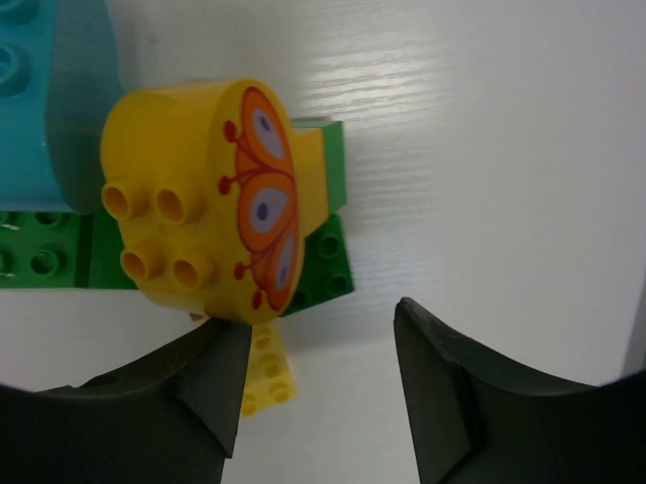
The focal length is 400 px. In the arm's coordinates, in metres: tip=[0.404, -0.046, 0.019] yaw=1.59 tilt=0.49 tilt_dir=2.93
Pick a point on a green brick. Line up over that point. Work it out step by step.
Green brick: at (43, 246)
Spot straight below the gripper: (322, 304)
Gap right in the picture: about -0.089 m
Gap up in the picture: about 0.031 m
Picture right, in the arm's axes = (cos(yaw), sin(yaw)) = (cos(1.59), sin(1.59)) = (-0.019, 1.000)
Picture up, in the arm's axes = (-sin(yaw), cos(yaw)) = (-1.000, -0.019)
Move = gap right * picture right + gap up * picture up = -0.089 * (-0.019, 1.000) + 0.031 * (-1.000, -0.019) = (-0.029, -0.090) m
Target = tip + move = (0.404, -0.046) + (-0.029, -0.090) = (0.375, -0.136) m
Distance to move = sqrt((-0.029)^2 + (-0.090)^2) = 0.095 m
Already lined up (within 0.02 m)? 0.095 >= 0.02, so no
